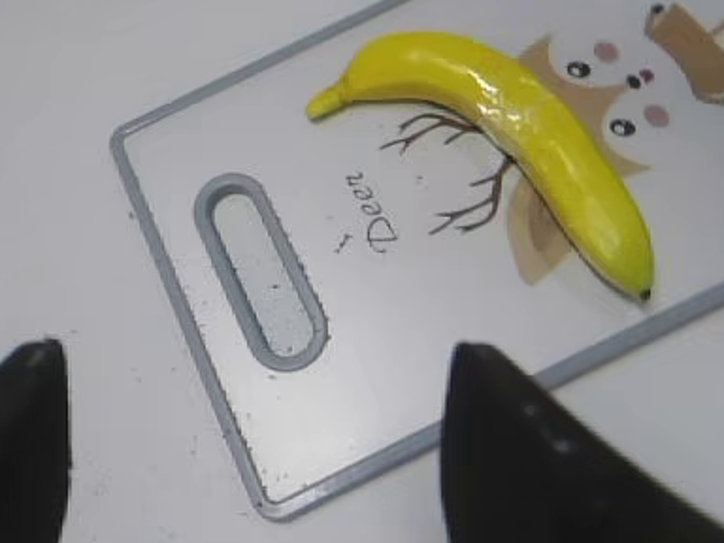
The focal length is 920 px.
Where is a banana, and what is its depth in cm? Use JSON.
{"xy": [455, 72], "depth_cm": 44.9}
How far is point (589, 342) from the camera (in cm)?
41.6
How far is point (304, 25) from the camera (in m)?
0.522
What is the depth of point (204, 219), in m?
0.482
